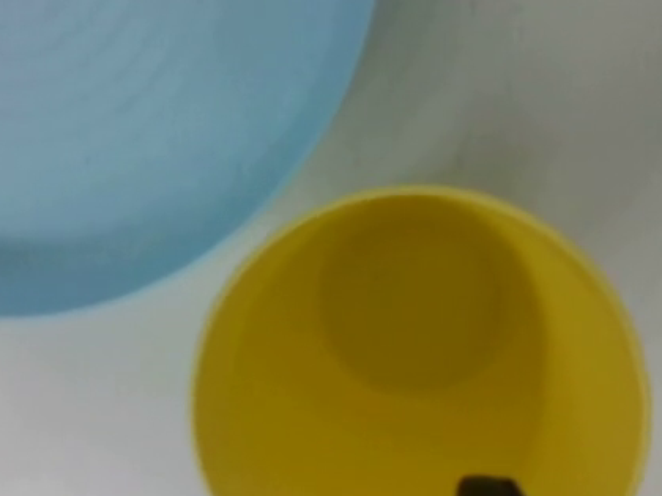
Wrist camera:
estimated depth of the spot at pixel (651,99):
25.2 cm.
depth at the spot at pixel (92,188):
26.9 cm.
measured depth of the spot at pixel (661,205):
25.5 cm.
